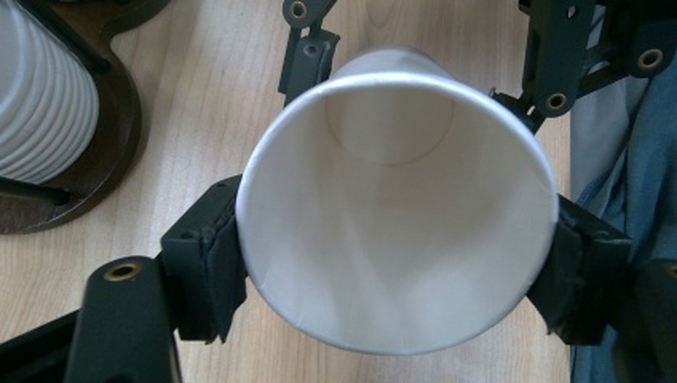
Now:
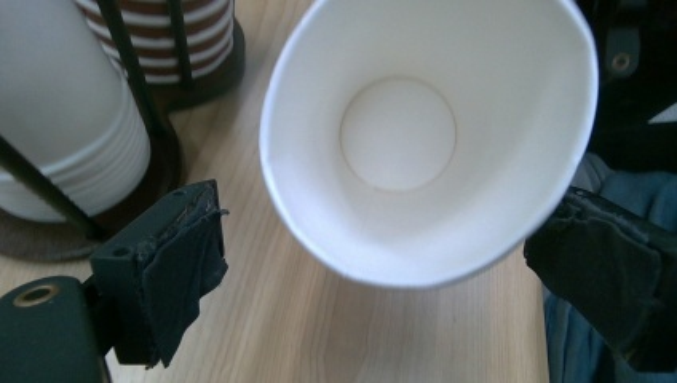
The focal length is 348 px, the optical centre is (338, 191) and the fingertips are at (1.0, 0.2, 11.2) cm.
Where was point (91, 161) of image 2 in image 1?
[11, 127]
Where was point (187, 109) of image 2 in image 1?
[133, 29]
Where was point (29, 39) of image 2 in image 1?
out of view
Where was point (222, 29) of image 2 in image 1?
out of view
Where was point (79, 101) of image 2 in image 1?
out of view
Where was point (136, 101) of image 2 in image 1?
[47, 33]
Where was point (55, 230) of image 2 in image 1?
[18, 201]
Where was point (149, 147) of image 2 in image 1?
[93, 88]
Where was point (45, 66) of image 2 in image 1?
out of view
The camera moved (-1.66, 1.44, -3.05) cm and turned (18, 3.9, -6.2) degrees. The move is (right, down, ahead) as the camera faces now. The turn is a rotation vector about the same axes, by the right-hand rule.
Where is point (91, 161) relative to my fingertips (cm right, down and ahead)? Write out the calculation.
Match in image 1: (11, 127)
Lens distortion: small
With the camera's turn undone = (11, 127) rotated by (-18, -3.9, 6.2) degrees = (-24, 199)
Disparity in x = -24 - 91 = -115 px
Pixels from centre = -24 - 338 = -362 px
Depth = (focal length * move right - pixels from centre * move ahead) / disparity = (348 * (-1.66) - (-362) * (-3.05)) / (-115) = (-577.68 - 1104.1) / (-115) = -1681.78 / (-115) = 14.6 cm
Right of the camera = (x - centre x) * depth / focal length = (91 - 338) * 14.6 / 348 = -10.4 cm
Down from the camera = (y - centre y) * depth / focal length = (161 - 191) * 14.6 / 348 = -1.3 cm
From the fingertips = (right, down, depth) - fingertips = (-10.4, -1.3, 14.6) - (1.0, 0.2, 11.2) = (-11.4, -1.5, 3.4) cm
Between the fingers? no
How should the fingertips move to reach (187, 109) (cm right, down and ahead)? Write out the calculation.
Match in image 1: (133, 29)
Lens distortion: small
With the camera's turn undone = (133, 29) rotated by (-18, -3.9, 6.2) degrees = (134, 124)
Disparity in x = 134 - 187 = -53 px
Pixels from centre = 134 - 338 = -204 px
Depth = (focal length * move right - pixels from centre * move ahead) / disparity = (348 * (-1.66) - (-204) * (-3.05)) / (-53) = (-577.68 - 622.2) / (-53) = -1199.88 / (-53) = 22.6 cm
Right of the camera = (x - centre x) * depth / focal length = (187 - 338) * 22.6 / 348 = -9.8 cm
Down from the camera = (y - centre y) * depth / focal length = (109 - 191) * 22.6 / 348 = -5.3 cm
From the fingertips = (right, down, depth) - fingertips = (-9.8, -5.3, 22.6) - (1.0, 0.2, 11.2) = (-10.8, -5.5, 11.4) cm
Between the fingers? no
